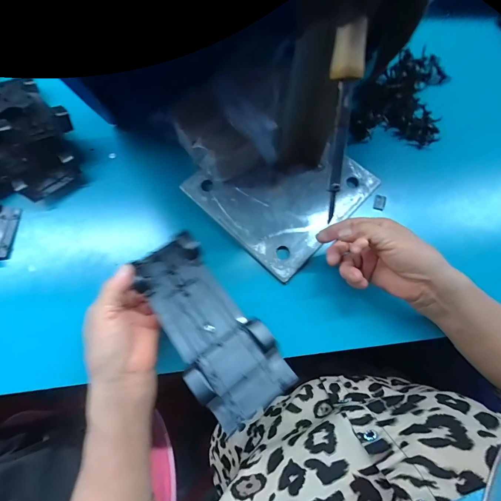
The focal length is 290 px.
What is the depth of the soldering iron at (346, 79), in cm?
22.6
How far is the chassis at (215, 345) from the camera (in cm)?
27.4
